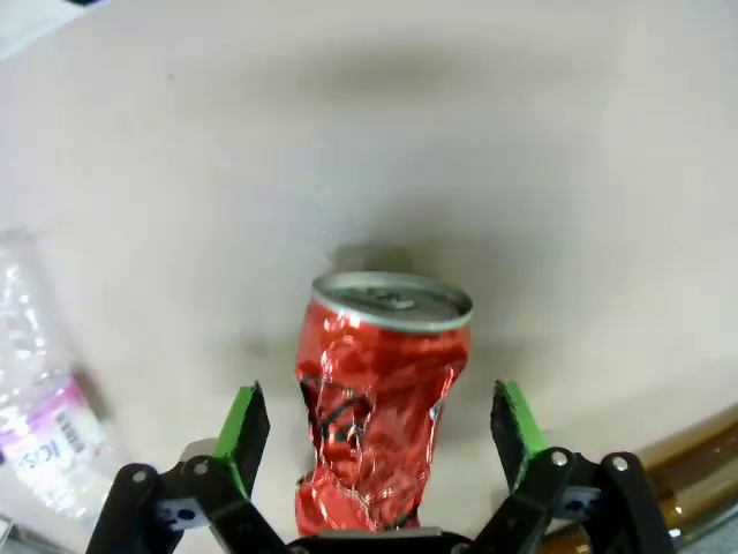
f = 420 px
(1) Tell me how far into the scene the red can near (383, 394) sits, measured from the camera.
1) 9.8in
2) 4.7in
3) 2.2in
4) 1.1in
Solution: 2
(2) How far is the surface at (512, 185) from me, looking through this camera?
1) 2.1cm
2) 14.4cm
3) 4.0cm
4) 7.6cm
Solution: 2
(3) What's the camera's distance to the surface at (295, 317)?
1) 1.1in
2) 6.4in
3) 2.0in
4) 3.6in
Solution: 2
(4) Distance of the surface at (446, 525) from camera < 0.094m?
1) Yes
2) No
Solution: 2
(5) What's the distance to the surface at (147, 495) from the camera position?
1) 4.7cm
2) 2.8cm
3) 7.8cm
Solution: 3
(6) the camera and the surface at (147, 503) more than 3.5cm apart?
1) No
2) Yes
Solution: 2
